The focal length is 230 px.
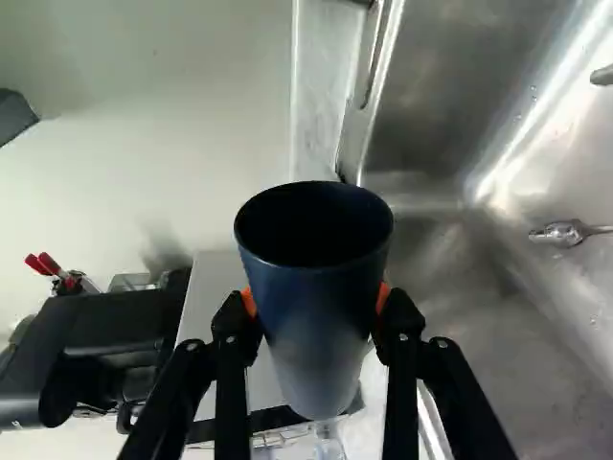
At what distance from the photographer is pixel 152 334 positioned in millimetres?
443

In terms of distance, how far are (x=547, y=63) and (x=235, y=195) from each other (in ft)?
1.795

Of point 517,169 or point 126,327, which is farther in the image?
point 126,327

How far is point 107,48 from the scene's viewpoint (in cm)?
31.9

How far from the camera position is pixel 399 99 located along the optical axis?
286mm

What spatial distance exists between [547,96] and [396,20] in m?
0.203

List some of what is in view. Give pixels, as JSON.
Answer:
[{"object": "dark cup", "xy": [316, 317]}]

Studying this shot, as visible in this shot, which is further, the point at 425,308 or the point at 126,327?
the point at 126,327

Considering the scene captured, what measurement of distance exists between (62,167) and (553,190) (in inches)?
31.47

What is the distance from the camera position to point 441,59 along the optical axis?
257 mm

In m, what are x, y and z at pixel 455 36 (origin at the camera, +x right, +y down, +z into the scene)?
(0.152, -0.220, 0.241)

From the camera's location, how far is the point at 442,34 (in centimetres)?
24.1

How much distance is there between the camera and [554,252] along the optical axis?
275mm

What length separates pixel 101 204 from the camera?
1.633 feet

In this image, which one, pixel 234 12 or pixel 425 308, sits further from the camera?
pixel 234 12

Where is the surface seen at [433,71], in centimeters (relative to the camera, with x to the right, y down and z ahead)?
(13.8, -19.7, 26.5)

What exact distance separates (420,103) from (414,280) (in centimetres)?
22.7

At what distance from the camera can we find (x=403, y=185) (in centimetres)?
36.6
